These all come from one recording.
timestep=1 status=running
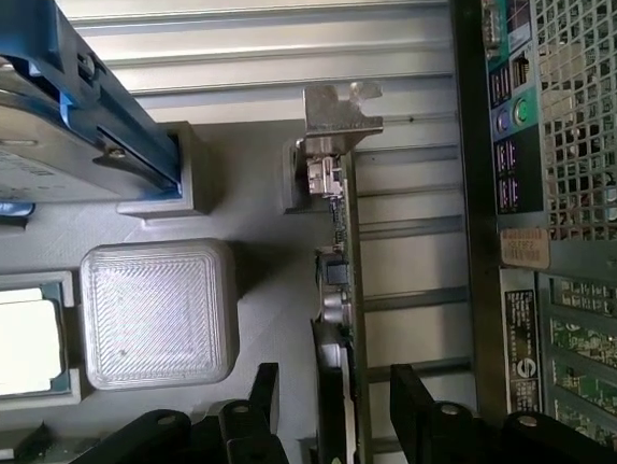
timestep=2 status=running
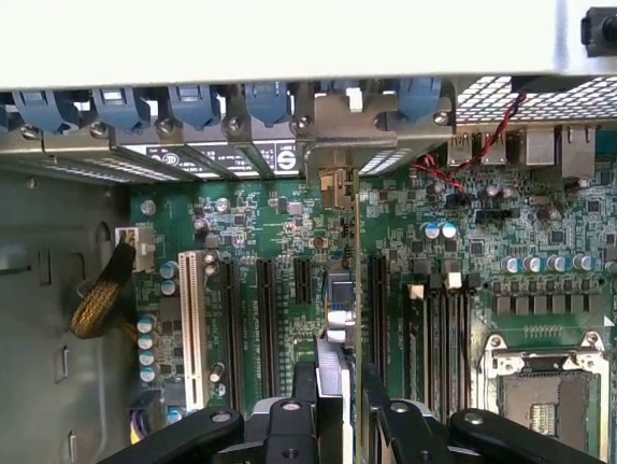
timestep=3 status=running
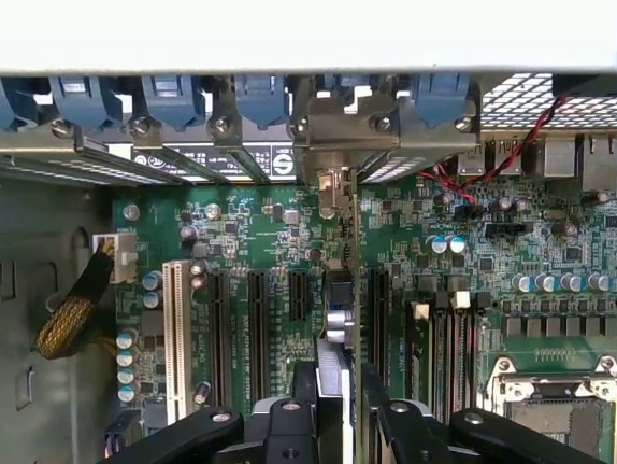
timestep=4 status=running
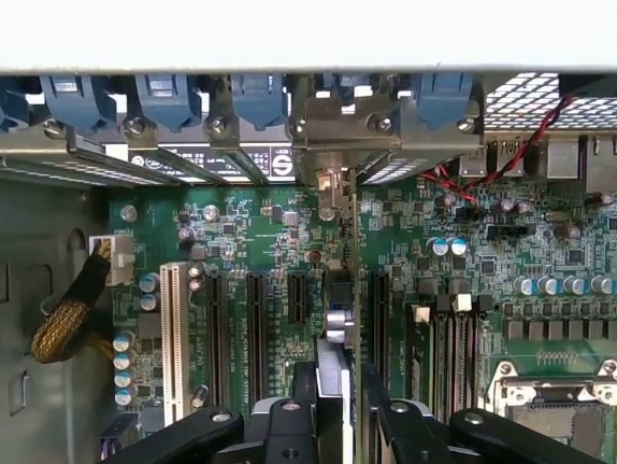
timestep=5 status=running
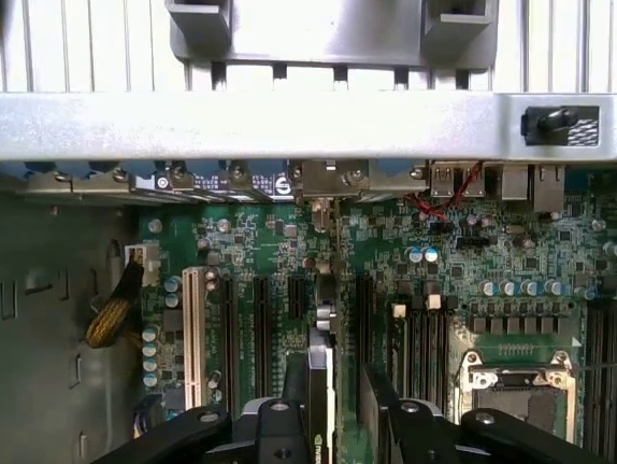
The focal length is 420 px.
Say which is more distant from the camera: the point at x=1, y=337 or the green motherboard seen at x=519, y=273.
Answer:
The green motherboard seen at x=519, y=273, it's more distant.
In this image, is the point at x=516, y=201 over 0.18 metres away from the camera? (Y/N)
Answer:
Y
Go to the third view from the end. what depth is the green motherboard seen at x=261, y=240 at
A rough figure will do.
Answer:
I'd say 0.22 metres.
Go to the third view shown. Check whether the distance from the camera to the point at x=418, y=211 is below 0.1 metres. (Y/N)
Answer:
N
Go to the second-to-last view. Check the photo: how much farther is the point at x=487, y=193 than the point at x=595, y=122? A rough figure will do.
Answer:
Roughly 0.04 metres.
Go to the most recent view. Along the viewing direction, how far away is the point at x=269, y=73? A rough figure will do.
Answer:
Approximately 0.27 metres.
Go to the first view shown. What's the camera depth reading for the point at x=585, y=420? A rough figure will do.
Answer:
Roughly 0.21 metres.
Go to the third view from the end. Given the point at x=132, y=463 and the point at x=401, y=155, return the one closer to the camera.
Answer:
Should be the point at x=132, y=463.
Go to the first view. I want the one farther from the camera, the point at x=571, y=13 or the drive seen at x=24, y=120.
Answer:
The point at x=571, y=13 is further.
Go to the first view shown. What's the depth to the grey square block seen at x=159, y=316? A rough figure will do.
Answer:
Maybe 0.08 metres.
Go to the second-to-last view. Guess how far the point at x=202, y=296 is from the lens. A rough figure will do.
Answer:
About 0.21 metres.
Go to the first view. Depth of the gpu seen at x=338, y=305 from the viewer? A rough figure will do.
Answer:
Close to 0.15 metres.
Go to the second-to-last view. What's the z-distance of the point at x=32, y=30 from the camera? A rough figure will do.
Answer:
About 0.06 metres from the camera.
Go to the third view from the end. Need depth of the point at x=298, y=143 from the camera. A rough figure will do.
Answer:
Looks like 0.11 metres.
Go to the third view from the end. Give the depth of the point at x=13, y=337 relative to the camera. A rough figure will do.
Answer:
It's 0.15 metres away.
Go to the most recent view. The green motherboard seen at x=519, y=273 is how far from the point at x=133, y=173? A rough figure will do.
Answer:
Around 0.23 metres.
